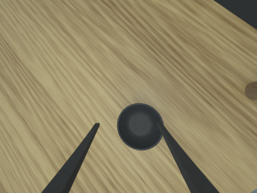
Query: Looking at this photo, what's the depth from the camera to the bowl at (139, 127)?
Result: 19.0 cm
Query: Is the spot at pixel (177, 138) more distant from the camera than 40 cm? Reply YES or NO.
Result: NO
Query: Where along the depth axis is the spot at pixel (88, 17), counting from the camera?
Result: 22.7 cm
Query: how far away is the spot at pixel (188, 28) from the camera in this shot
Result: 18.4 cm
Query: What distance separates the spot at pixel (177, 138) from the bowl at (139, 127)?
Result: 7.5 cm
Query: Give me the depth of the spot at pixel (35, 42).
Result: 25.4 cm
